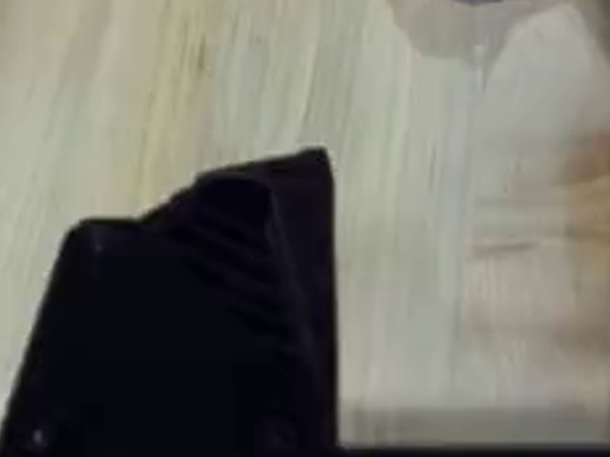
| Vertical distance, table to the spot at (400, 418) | 0.0 centimetres |
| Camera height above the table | 30.4 centimetres |
